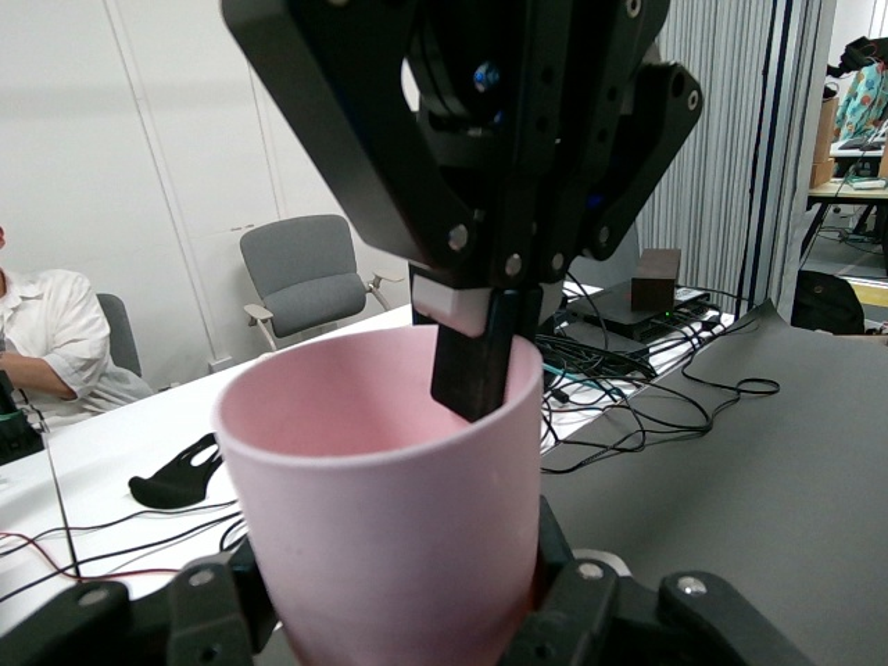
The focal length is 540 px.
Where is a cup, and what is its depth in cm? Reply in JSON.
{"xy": [393, 509], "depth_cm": 8.9}
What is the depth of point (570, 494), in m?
0.667
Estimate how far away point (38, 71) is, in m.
1.643
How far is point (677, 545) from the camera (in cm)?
57.1
